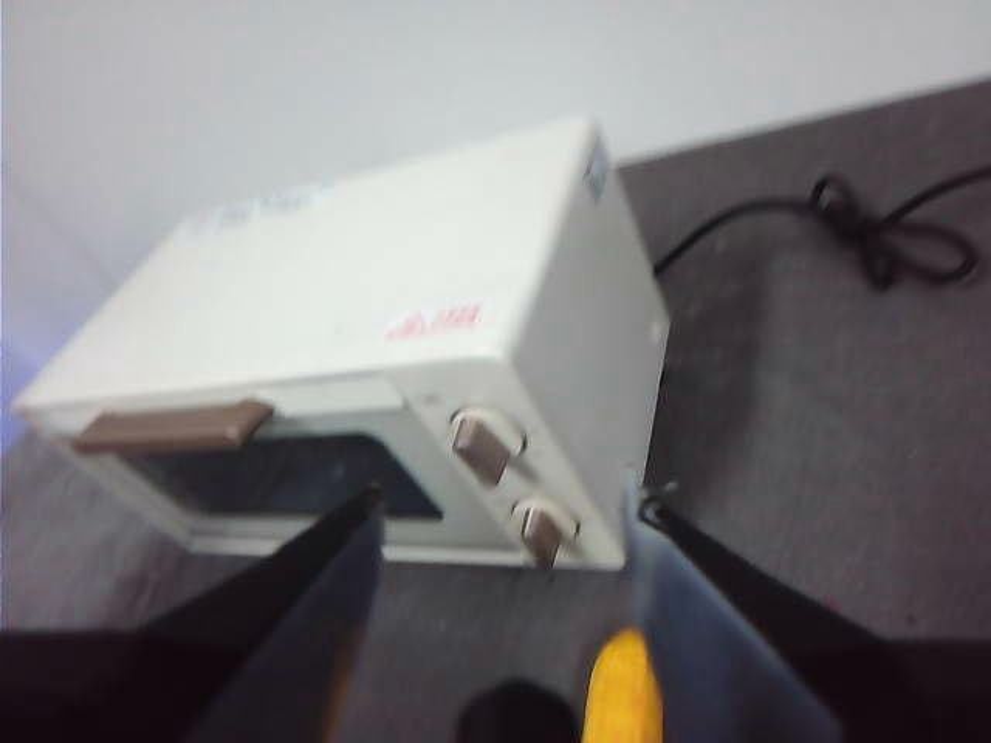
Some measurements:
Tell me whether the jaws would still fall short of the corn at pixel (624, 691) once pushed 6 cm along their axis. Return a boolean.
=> True
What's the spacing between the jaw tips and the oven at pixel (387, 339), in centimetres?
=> 19.8
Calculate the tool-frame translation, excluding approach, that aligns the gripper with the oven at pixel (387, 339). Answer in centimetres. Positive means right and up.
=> [-5.4, -3.0]
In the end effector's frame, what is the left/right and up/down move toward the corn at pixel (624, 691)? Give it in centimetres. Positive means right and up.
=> [5.7, -19.6]
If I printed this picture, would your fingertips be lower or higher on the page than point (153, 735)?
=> Higher
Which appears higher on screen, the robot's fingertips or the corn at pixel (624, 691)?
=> The robot's fingertips
